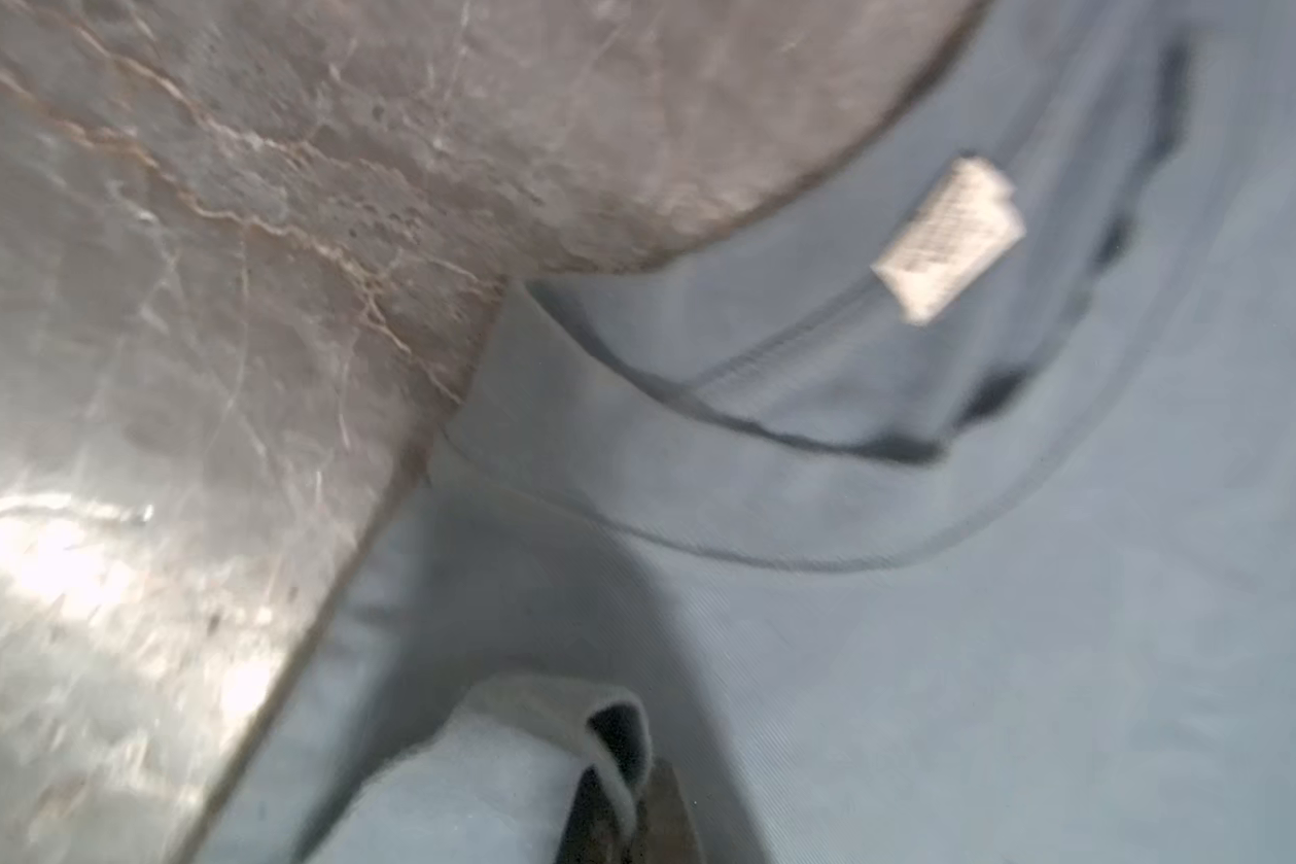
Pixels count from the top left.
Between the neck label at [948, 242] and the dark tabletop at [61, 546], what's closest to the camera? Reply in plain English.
Comparing how far the neck label at [948, 242] and the dark tabletop at [61, 546] are from the camera, the nearer is the dark tabletop.
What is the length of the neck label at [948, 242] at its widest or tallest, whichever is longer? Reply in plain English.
The real-world length of the neck label at [948, 242] comes to approximately 1.3 inches.
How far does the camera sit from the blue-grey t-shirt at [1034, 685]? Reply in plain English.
The blue-grey t-shirt at [1034, 685] appears at a camera distance of 7.5 inches.
